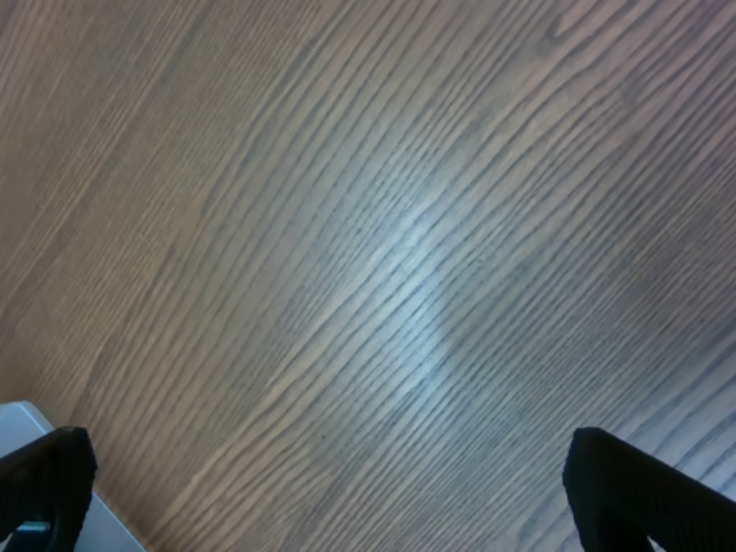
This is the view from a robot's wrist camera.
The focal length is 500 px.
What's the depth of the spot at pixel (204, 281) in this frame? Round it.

0.34 metres

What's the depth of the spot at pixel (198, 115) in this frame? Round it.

0.34 metres

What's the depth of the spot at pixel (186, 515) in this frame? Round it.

0.35 metres

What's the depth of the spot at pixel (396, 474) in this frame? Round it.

0.31 metres

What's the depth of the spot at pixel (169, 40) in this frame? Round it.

0.34 metres

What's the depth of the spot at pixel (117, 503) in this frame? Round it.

0.36 metres

